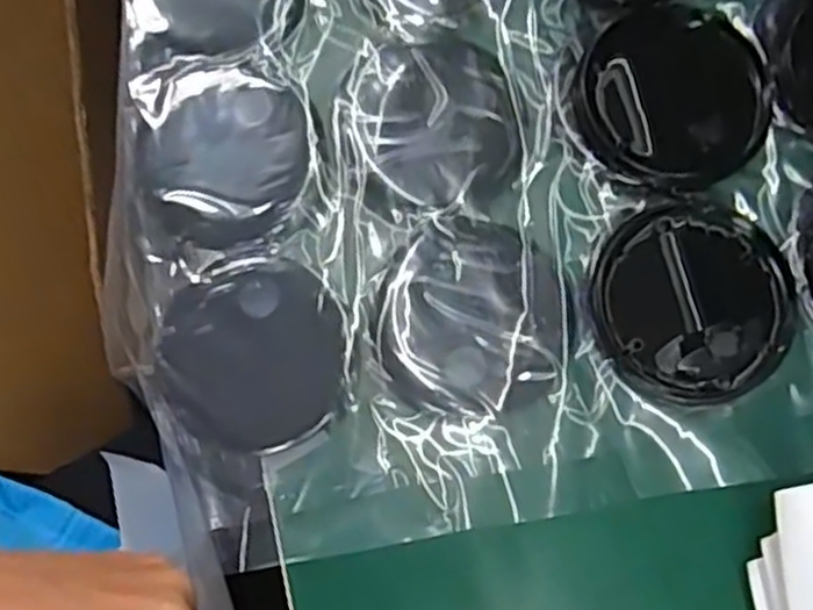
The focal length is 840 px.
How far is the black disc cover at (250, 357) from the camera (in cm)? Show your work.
Endpoints: (250, 264), (250, 453)
True size ≈ 7.1 cm
Size in the image = 453 − 264 = 189 px
Depth = focal length × true size ÷ size in the image = 840 × 7.1 ÷ 189 = 31.6 cm
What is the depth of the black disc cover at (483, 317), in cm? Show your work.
Endpoints: (462, 214), (462, 417)
True size ≈ 7.7 cm
Size in the image = 417 − 214 = 203 px
Depth = focal length × true size ÷ size in the image = 840 × 7.7 ÷ 203 = 31.9 cm
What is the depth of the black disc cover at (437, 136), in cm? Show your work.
Endpoints: (442, 39), (441, 210)
True size ≈ 6.8 cm
Size in the image = √((442 − 441)² + (210 − 39)²) = 171 px
Depth = focal length × true size ÷ size in the image = 840 × 6.8 ÷ 171 = 33.4 cm
